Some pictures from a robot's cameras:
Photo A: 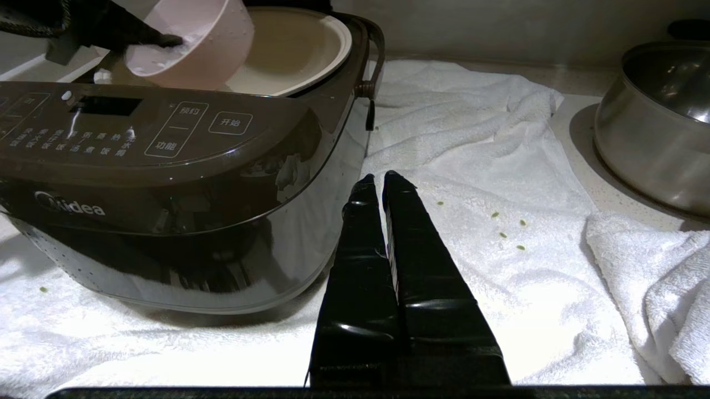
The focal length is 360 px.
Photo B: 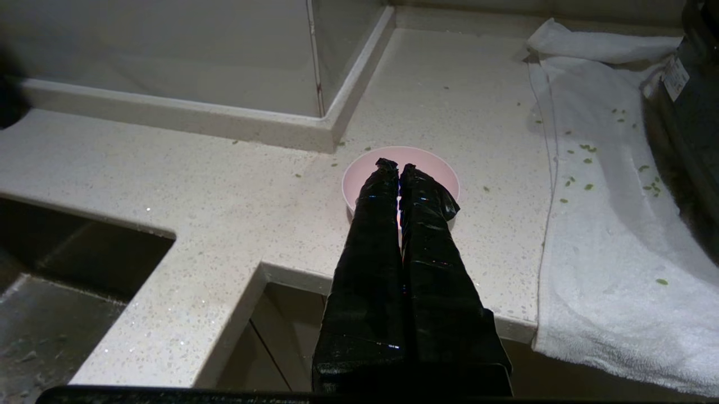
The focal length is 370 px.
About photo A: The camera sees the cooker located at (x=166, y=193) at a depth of 16.2 cm.
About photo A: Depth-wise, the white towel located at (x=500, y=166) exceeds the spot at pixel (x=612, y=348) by 16.7 cm.
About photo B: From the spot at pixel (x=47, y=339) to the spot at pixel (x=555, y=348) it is 71.1 cm.
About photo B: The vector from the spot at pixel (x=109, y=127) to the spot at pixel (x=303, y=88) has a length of 32.4 cm.
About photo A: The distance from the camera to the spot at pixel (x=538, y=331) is 32.3 cm.
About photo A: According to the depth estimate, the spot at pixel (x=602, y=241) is 36.9 cm from the camera.
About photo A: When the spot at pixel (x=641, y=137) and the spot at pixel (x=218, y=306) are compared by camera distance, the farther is the spot at pixel (x=641, y=137).
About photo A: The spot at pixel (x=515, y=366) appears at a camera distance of 30.3 cm.
